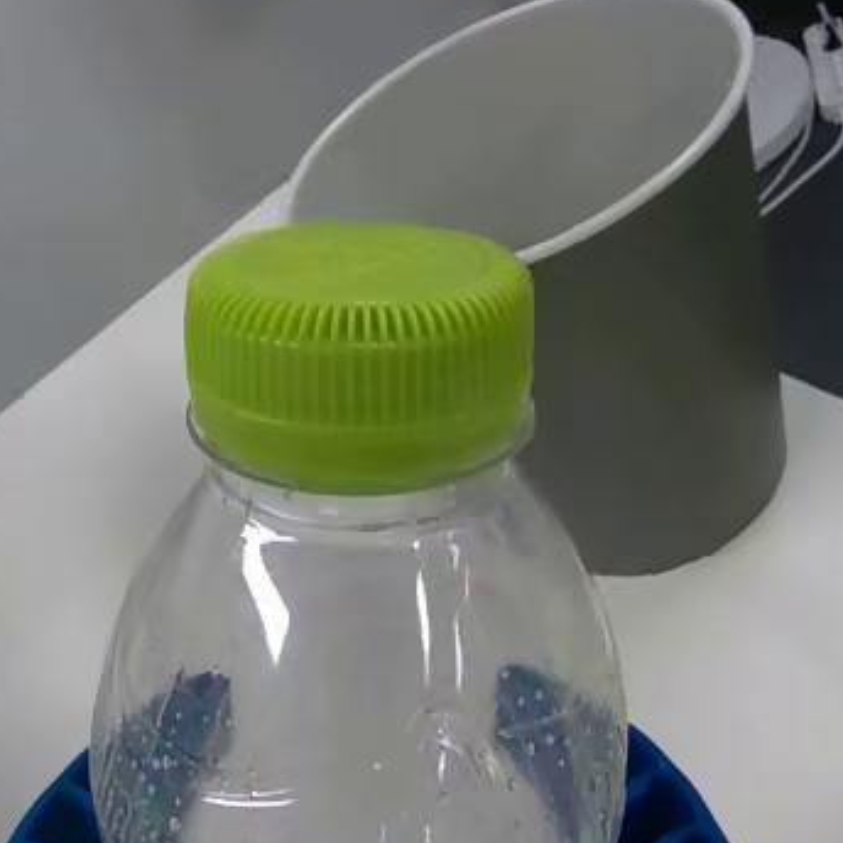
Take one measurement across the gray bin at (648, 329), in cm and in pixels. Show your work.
True size ~ 25.7 cm
Opposite edges: (449, 37), (783, 431)
Size in pixels = sqrt((783 - 449)**2 + (431 - 37)**2) = 517 px
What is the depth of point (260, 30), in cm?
179.7
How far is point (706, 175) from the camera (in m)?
0.337
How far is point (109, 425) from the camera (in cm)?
82.9
